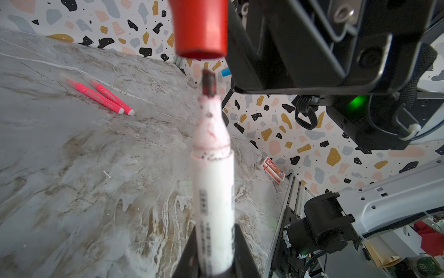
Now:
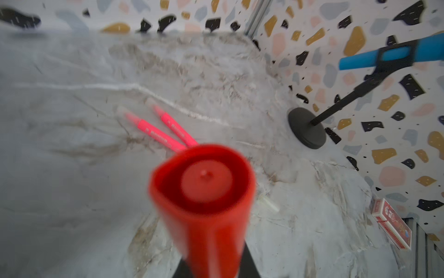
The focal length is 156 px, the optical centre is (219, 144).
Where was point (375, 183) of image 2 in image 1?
[268, 155]
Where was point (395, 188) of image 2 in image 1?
[278, 154]
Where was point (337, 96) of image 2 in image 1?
[235, 100]
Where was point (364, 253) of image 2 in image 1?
[251, 181]
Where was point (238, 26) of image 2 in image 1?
[167, 57]
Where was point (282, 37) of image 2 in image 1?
[198, 66]
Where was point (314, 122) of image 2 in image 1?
hidden
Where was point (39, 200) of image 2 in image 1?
out of view
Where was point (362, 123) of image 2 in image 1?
[251, 115]
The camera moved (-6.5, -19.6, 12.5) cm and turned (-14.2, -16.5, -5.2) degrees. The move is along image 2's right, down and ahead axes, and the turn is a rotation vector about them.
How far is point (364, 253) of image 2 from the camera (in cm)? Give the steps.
Same point in image 1: (251, 181)
Lens distortion: small, but non-square pixels can throw off triangulation
Estimated depth: about 30.9 cm
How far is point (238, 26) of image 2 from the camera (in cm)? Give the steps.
Same point in image 1: (167, 57)
Lens distortion: small, but non-square pixels can throw off triangulation
Estimated depth: about 52.5 cm
